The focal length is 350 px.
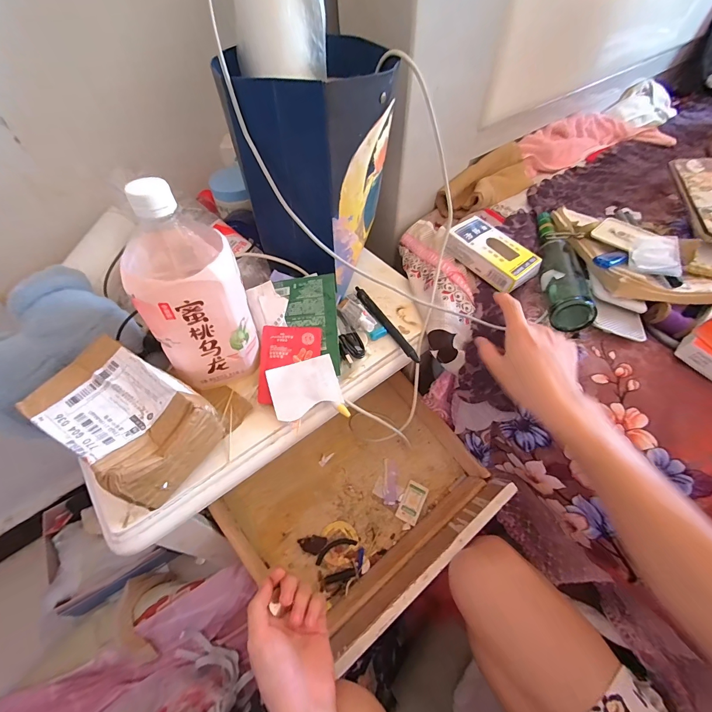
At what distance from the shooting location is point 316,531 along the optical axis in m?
0.521

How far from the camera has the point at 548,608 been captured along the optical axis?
0.365 m

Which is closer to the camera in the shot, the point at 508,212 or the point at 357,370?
the point at 357,370

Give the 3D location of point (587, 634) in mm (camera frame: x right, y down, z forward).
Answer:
(244, 293, 364)

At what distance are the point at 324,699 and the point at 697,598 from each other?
0.310 metres

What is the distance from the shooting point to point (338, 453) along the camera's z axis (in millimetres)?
558

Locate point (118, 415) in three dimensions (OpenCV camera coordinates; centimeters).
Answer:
(-20.5, 5.1, 29.9)

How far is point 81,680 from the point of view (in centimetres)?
56.9

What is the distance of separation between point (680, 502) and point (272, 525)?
1.542ft

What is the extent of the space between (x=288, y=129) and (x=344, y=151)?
0.056 m

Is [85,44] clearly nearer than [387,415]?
Yes

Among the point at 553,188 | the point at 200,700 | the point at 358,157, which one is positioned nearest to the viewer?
the point at 358,157

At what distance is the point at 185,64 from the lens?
41.8 cm

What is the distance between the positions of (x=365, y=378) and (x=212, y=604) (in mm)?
487

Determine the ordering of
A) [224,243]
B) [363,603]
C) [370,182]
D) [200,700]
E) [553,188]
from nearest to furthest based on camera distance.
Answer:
[224,243]
[370,182]
[363,603]
[200,700]
[553,188]

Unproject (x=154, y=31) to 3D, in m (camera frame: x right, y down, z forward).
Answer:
(-0.228, -0.367, 0.392)

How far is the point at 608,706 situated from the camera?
12.83 inches

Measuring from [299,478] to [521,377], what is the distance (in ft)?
1.172

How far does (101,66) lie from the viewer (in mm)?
392

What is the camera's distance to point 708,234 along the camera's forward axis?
46.3cm

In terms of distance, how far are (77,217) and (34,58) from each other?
161mm

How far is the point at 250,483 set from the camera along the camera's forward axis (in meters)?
0.518

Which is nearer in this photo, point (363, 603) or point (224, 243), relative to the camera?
point (224, 243)
